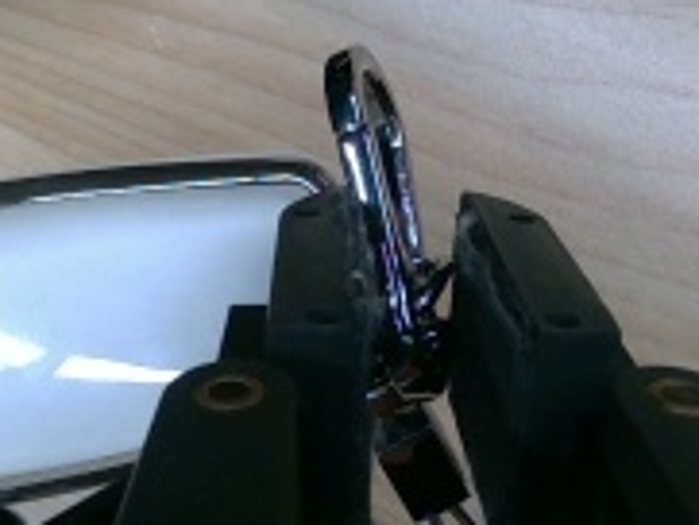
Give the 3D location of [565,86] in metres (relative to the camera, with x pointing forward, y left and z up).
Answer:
(0.178, -0.046, 0.037)

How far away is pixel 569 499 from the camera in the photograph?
0.266 ft

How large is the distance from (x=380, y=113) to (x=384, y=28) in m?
0.086

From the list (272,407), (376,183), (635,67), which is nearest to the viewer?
(272,407)

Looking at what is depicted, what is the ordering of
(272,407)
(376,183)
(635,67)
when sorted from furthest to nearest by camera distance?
(635,67)
(376,183)
(272,407)

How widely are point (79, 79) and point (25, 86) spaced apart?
0.48 inches

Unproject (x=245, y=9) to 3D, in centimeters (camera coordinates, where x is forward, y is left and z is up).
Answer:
(18.0, 2.3, 5.5)

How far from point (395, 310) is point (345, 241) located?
11 millimetres

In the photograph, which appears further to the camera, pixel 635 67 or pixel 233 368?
pixel 635 67

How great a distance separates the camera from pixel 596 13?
17.8 cm

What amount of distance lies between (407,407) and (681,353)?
0.333 ft

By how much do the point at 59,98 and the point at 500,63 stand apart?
0.314 feet

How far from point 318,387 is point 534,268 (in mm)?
27

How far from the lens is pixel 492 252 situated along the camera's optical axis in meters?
0.093

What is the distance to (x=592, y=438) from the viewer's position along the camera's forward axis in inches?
3.12

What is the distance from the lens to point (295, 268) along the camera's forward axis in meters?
0.087

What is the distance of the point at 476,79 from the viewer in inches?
7.03

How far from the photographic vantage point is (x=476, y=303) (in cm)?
9.2

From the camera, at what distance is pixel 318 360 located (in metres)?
0.078

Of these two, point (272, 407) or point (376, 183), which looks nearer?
point (272, 407)

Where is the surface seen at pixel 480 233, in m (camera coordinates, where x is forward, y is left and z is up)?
(0.097, -0.015, 0.003)

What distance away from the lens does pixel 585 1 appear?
178 mm
